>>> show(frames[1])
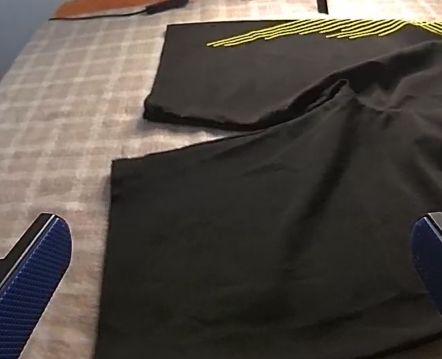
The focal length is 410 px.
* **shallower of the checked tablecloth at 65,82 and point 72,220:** Point 72,220
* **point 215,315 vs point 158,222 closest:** Point 215,315
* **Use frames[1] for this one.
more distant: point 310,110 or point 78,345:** Point 310,110
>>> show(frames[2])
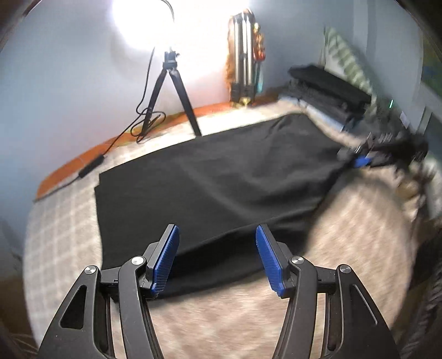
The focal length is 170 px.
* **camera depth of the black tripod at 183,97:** 30.4 centimeters
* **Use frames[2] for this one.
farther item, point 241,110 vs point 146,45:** Point 241,110
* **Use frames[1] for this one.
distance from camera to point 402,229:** 28.6 centimeters
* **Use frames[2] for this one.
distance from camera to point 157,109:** 40.0 centimeters
